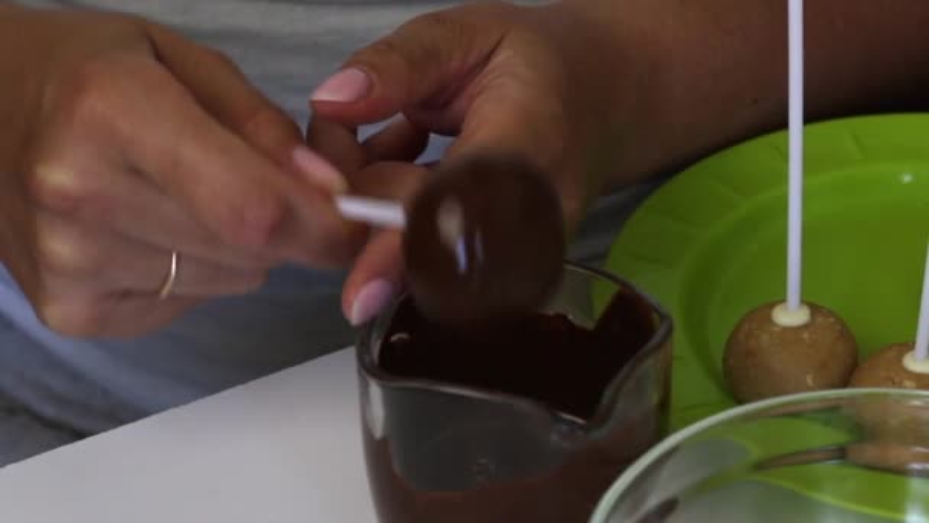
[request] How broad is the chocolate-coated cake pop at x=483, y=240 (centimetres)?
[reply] I'd estimate 4.1 centimeters.
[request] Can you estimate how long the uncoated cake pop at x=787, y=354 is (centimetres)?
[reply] Roughly 4.0 centimeters.
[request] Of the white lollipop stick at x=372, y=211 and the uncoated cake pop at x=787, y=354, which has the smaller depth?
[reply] That would be the white lollipop stick.
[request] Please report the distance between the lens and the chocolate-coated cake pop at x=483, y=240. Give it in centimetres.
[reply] About 40.9 centimeters from the camera.
